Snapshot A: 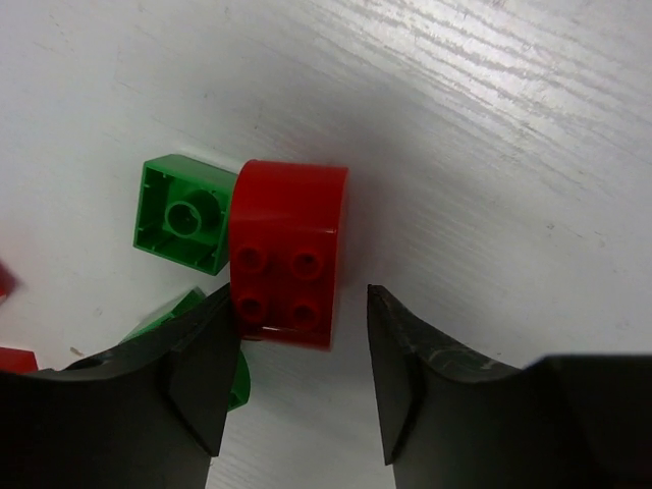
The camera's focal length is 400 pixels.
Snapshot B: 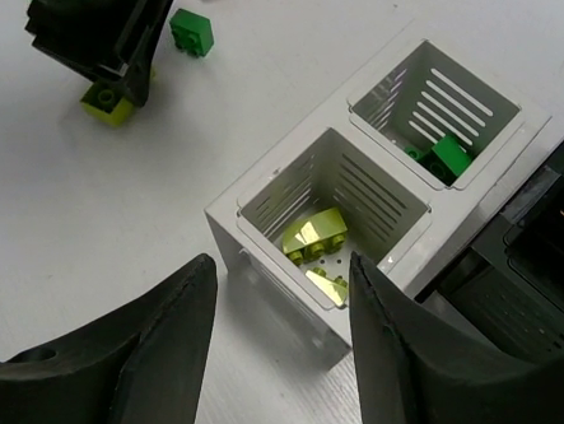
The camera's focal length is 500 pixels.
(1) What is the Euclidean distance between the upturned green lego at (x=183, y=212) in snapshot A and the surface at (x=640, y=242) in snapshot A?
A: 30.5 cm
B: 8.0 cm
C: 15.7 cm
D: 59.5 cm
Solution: C: 15.7 cm
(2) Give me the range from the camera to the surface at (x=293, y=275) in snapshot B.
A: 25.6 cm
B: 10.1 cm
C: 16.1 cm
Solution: A: 25.6 cm
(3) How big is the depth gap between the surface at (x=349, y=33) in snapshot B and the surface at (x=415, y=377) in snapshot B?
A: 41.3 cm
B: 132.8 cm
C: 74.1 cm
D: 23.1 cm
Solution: A: 41.3 cm
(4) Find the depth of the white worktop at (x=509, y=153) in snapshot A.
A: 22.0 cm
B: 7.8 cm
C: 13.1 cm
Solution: C: 13.1 cm
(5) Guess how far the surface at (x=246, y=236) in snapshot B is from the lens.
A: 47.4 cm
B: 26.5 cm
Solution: B: 26.5 cm
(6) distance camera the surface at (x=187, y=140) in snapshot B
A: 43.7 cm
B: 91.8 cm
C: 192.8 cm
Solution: A: 43.7 cm
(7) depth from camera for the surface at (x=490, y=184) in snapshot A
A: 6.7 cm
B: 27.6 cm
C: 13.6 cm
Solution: C: 13.6 cm
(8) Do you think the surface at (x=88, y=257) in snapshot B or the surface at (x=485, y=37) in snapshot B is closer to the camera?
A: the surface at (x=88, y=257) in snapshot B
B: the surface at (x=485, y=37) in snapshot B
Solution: A: the surface at (x=88, y=257) in snapshot B
